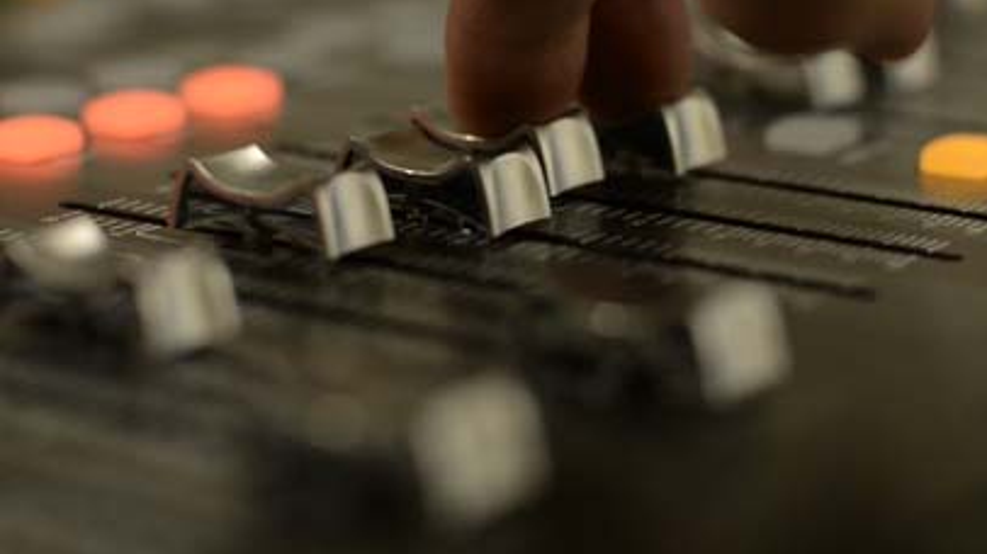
required jaw opening for the slider seen at (660, 341): 1.1 centimeters.
the orange button seen at (234, 95) end-to-end length: 1.2 centimeters.
length of the slider seen at (660, 341): 2.3 centimeters.
